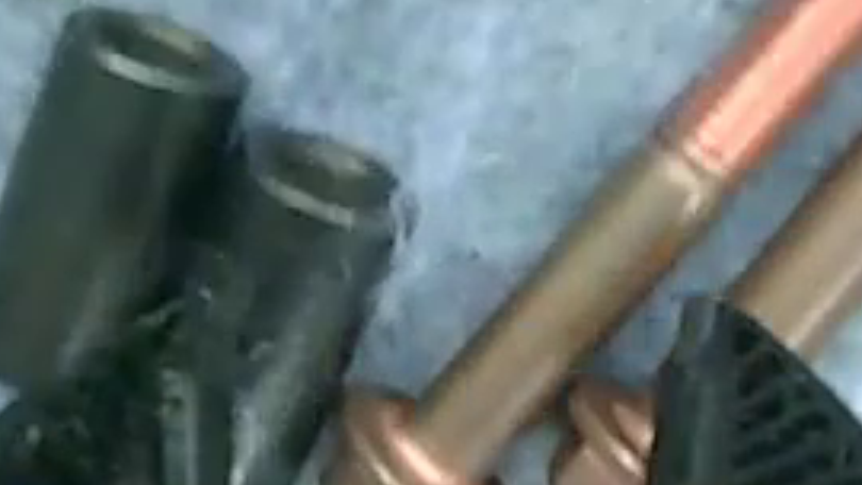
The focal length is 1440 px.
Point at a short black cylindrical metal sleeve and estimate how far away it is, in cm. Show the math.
Pixel: (138, 100)
Edge pixels: (7, 173), (187, 239)
Span in pixels = √((187 - 7)² + (239 - 173)²) = 192 px
Real span ≈ 1.7 cm
Depth = focal length · real span / span in pixels = 1440 · 1.7 / 192 = 12.8 cm
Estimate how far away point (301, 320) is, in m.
0.13
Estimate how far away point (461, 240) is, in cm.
13.9
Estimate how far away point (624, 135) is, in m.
0.13
